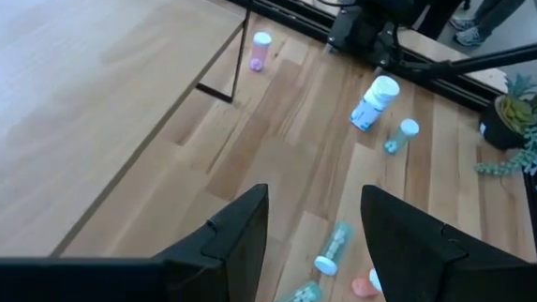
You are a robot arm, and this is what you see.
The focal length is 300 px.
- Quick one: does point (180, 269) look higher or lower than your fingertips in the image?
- Lower.
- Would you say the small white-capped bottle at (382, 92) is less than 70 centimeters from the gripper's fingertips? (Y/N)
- Y.
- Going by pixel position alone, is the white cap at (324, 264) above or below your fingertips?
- Below.
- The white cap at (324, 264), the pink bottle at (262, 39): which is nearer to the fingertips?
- The white cap.
